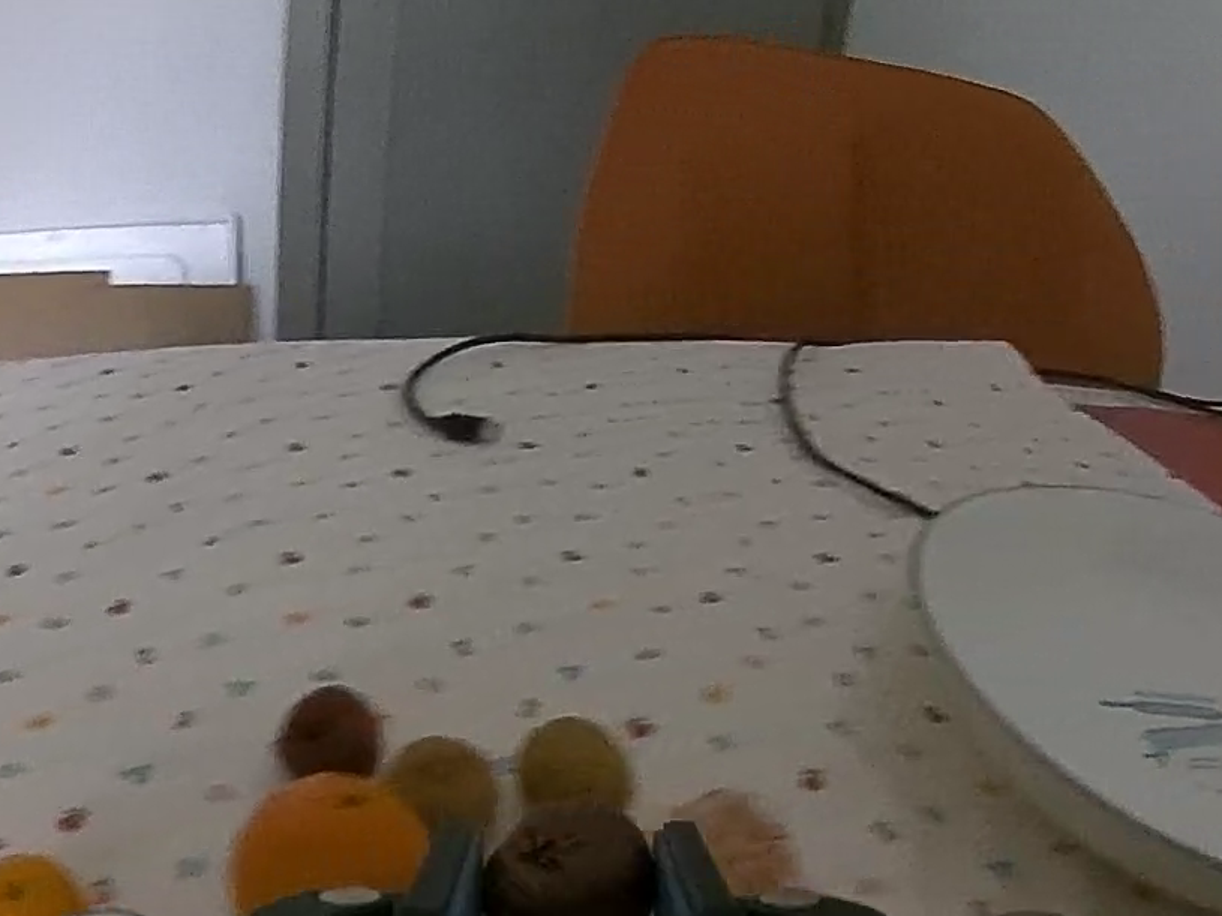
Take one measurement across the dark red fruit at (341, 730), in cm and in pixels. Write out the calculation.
Real size ~ 2.4 cm
Opposite edges: (278, 733), (383, 729)
Size in the image = sqrt((383 - 278)**2 + (733 - 729)**2) = 105 px
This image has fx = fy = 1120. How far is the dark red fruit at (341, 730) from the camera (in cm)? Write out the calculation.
Distance from the camera = focal length * real size / size in the image = 1120 * 2.4 / 105 = 25.6 cm
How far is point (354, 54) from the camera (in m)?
1.48
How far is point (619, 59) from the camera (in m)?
1.58
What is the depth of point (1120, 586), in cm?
34.8
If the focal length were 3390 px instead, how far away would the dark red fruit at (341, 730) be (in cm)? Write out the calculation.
Distance from the camera = focal length * real size / size in the image = 3390 * 2.4 / 105 = 77.5 cm
